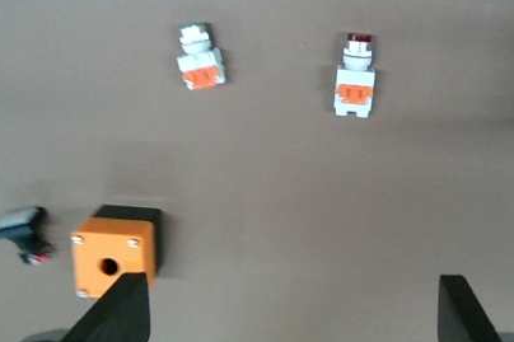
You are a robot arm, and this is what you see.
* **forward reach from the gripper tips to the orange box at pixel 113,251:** 33.2 centimeters
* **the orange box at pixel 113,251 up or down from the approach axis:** down
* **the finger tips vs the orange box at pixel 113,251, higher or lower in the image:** lower
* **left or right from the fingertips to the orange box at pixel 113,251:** left
